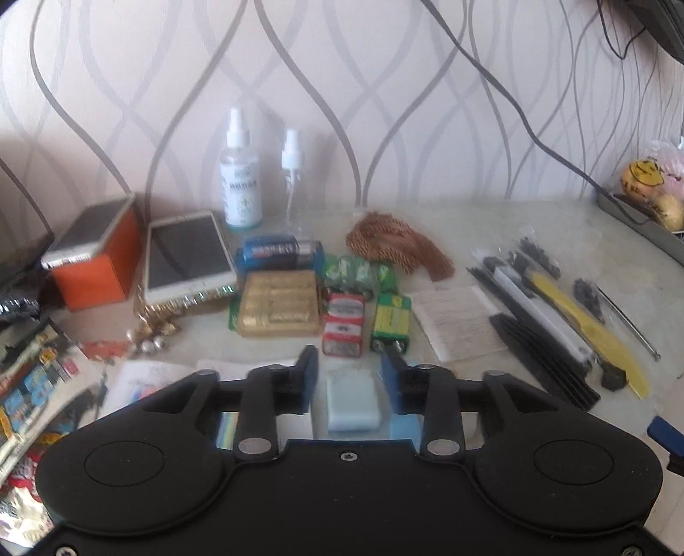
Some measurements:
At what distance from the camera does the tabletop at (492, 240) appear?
13.7 inches
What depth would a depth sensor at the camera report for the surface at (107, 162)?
10.4 inches
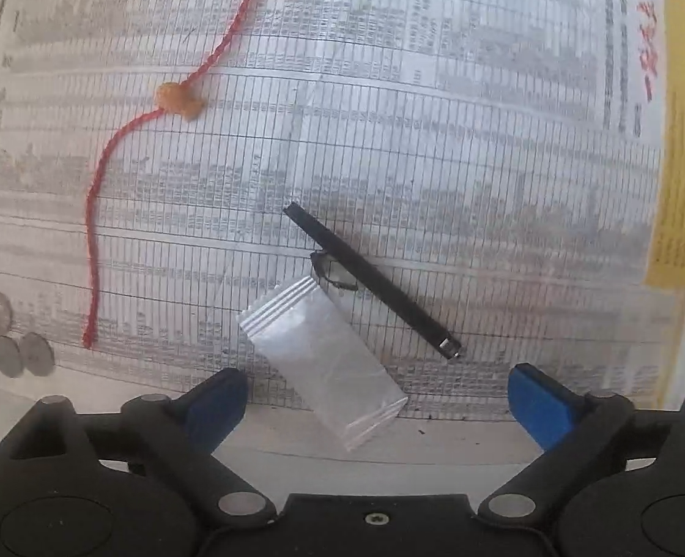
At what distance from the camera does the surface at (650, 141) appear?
5.2 inches
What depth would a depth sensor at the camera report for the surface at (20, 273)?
5.8 inches
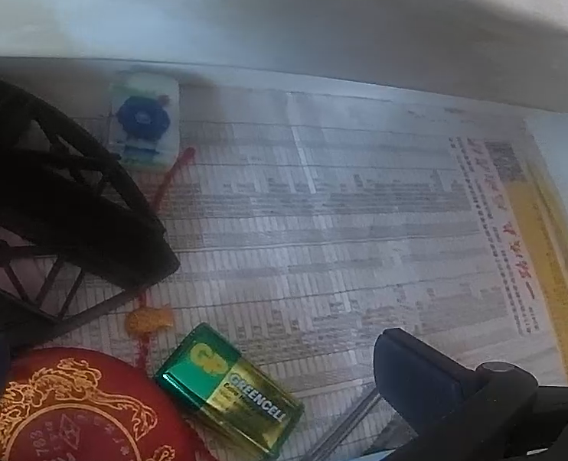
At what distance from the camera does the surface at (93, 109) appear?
7.3 inches
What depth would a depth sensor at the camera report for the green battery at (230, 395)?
6.3 inches
